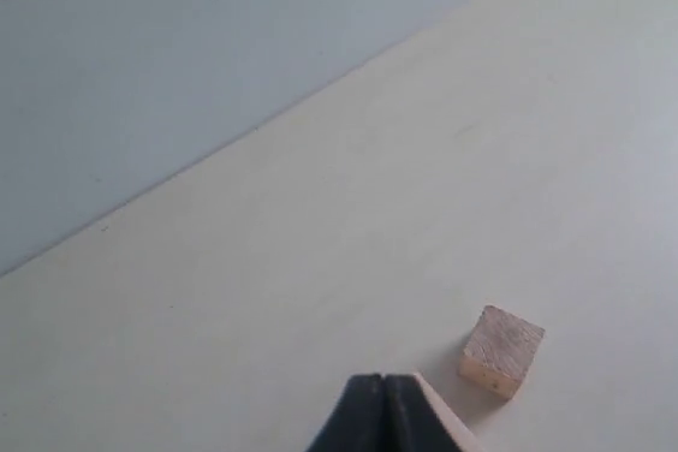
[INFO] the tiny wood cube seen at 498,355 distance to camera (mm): 451
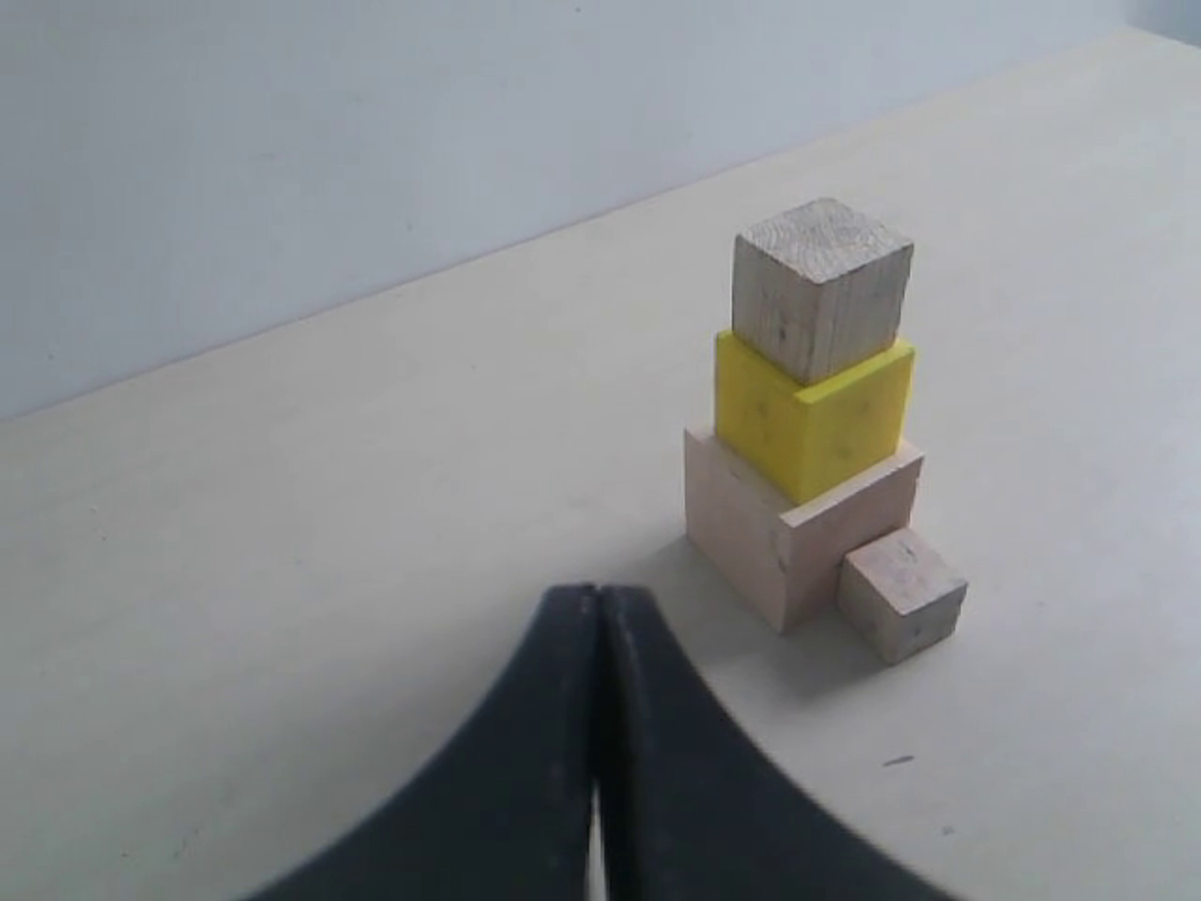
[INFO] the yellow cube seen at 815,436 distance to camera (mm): 352
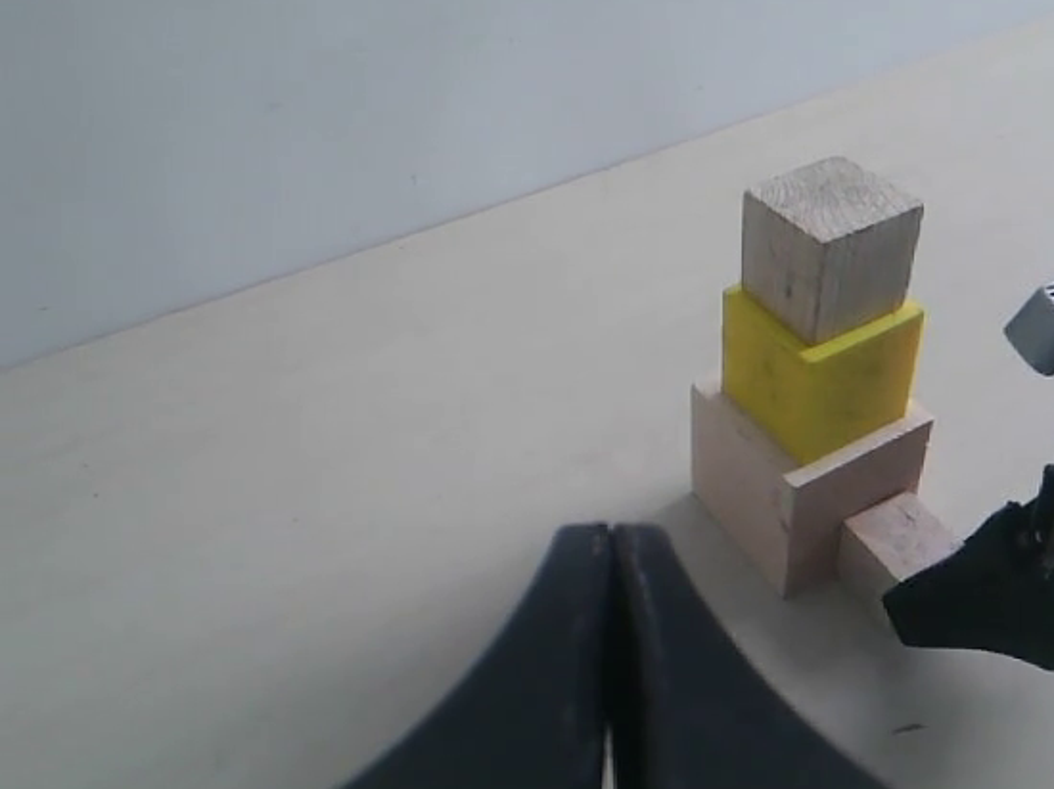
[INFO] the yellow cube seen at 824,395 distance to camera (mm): 355
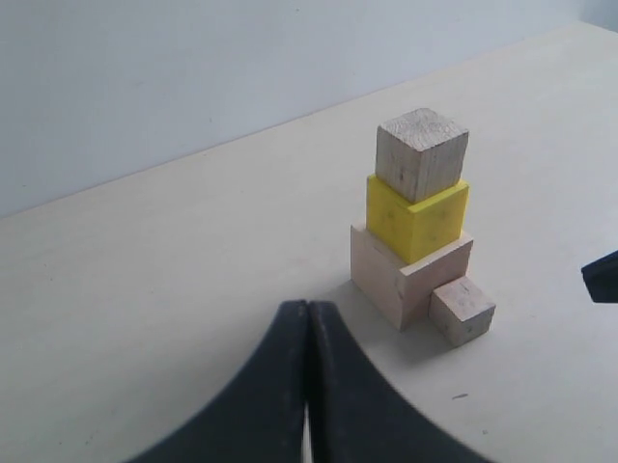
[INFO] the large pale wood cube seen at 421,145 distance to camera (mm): 320
